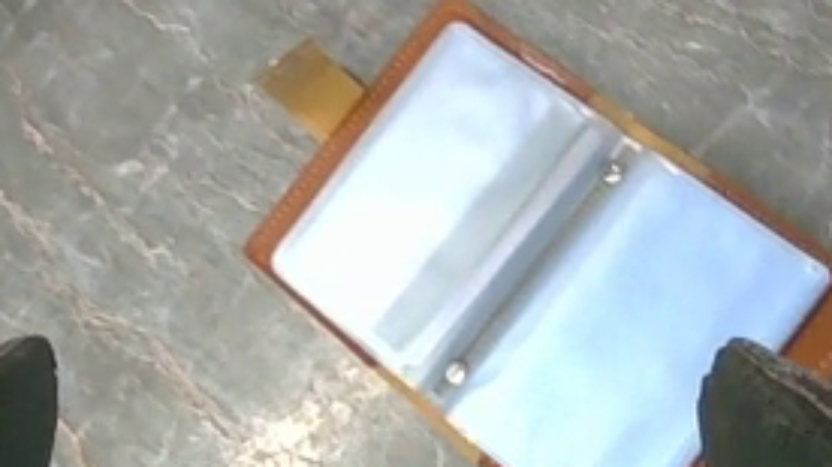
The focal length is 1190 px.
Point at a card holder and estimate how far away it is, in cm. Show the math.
Position in the image: (477, 221)
Endpoints: (410, 399), (636, 124)
Size in the image = √((636 − 410)² + (399 − 124)²) = 356 px
True size ≈ 10.1 cm
Depth = focal length × true size / size in the image = 1190 × 10.1 / 356 = 33.8 cm
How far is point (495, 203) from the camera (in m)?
0.341
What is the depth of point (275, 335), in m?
0.365
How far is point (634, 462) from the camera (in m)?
0.312
